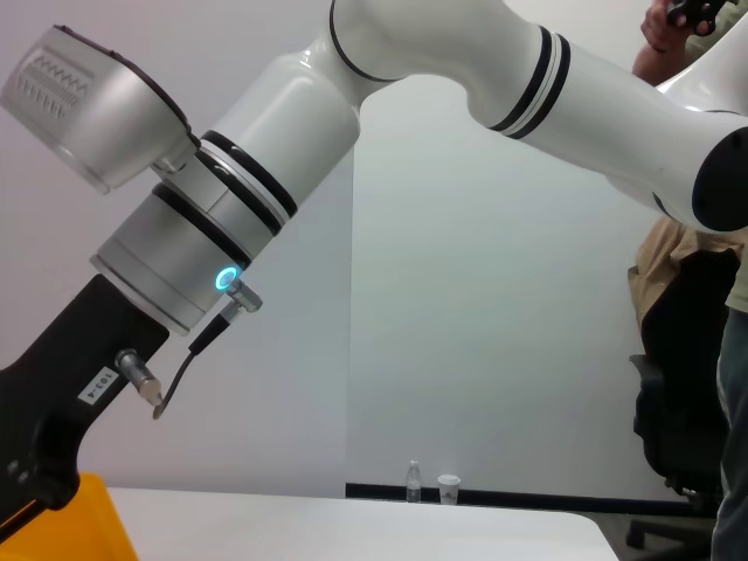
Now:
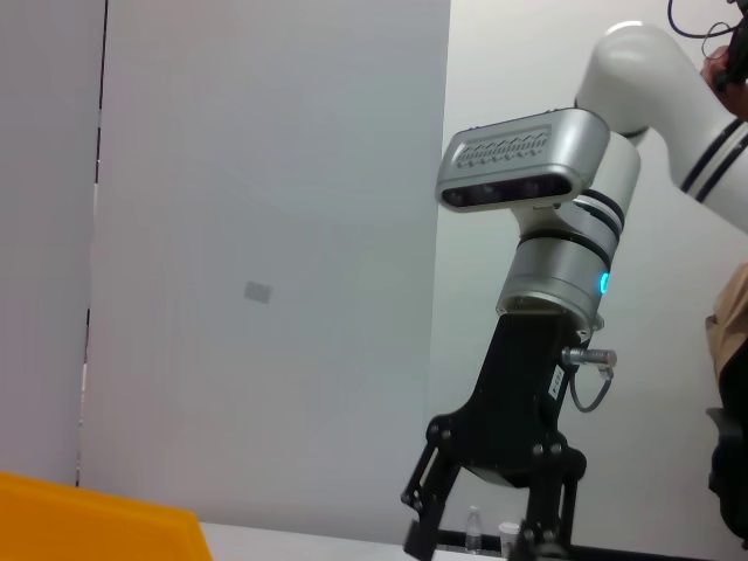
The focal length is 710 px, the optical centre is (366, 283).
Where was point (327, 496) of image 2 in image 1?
[253, 455]
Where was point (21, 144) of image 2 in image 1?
out of view
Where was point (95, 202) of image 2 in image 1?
out of view
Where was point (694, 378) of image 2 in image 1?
[618, 327]
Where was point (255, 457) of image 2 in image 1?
[177, 421]
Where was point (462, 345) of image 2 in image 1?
[397, 305]
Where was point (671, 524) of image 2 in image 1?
[599, 467]
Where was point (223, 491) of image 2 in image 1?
[146, 457]
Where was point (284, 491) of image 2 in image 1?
[209, 453]
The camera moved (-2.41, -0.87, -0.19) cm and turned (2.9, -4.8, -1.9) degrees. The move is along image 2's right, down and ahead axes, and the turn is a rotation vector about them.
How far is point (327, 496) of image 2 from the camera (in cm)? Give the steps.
Match in image 1: (253, 455)
Lens distortion: small
Corrected for the turn = (253, 455) rotated by (-2.9, 4.8, 1.9) degrees = (306, 489)
Shift in x = 306 - 327 = -21 px
Pixels from centre = 306 - 366 = -60 px
Depth = (focal length · move right - pixels from centre · move ahead) / shift = (710 · (-2.41) - (-60) · (-0.19)) / (-21) = (-1711.1 - 11.4) / (-21) = -1722.5 / (-21) = 82.0 cm
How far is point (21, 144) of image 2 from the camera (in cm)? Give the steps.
Match in image 1: out of view, so can't triangulate
Estimated depth ≈ 67.2 cm
